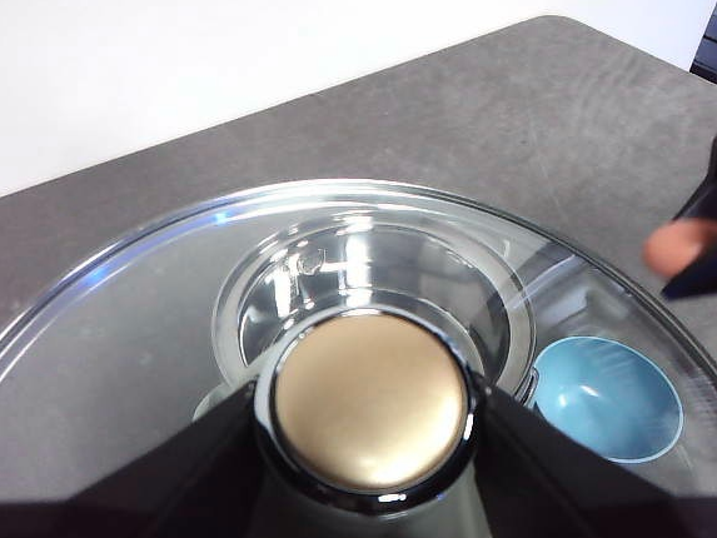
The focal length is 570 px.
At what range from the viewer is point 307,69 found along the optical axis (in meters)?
0.880

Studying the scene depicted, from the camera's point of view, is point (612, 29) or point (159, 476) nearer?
point (159, 476)

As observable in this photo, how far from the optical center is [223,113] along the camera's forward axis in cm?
84.7

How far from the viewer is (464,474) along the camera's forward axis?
112 millimetres

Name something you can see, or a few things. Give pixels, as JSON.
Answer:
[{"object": "lid", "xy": [122, 325]}]

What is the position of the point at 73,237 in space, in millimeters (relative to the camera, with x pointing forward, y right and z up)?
(686, -339, 38)

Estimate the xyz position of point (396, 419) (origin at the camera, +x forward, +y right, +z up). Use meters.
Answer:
(0.100, 0.007, -0.027)

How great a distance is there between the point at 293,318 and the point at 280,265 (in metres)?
0.020

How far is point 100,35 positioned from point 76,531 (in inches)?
29.51

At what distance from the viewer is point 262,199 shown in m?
0.206

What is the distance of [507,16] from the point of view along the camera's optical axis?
3.436 ft

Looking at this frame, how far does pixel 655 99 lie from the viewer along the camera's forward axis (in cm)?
86.2

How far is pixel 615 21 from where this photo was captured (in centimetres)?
123.8

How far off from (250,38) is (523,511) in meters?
0.807

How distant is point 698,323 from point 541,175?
268 millimetres

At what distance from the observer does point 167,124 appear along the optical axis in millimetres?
809

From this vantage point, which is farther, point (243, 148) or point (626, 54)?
point (626, 54)

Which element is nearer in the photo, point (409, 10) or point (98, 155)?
point (98, 155)
